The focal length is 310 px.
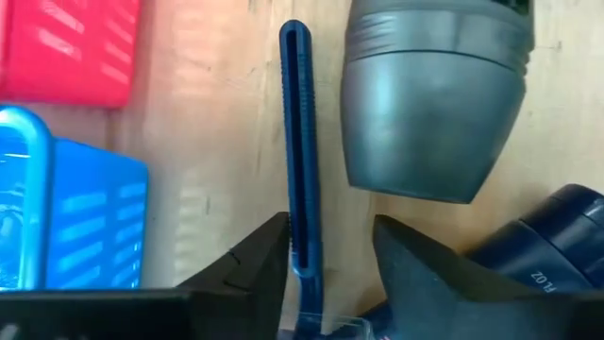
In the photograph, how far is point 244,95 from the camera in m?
0.115

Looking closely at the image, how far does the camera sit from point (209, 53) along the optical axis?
116 millimetres

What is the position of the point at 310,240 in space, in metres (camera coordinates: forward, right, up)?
(0.104, 0.002, -0.023)

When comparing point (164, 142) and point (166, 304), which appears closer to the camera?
point (166, 304)

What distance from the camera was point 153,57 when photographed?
11.8cm

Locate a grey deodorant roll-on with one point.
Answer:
(434, 94)

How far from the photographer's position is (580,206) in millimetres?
86

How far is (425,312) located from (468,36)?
63 millimetres

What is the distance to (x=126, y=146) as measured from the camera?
0.118 meters

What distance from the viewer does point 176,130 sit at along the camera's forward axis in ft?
0.387

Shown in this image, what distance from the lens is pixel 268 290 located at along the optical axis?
0.234ft

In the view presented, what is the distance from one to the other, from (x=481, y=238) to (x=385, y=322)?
43 millimetres

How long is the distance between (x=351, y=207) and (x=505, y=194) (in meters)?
0.051

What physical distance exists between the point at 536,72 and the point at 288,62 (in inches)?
3.24

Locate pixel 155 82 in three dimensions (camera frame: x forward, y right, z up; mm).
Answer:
(119, -58, 35)

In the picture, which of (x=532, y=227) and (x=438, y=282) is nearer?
(x=438, y=282)

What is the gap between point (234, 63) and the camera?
0.115 meters
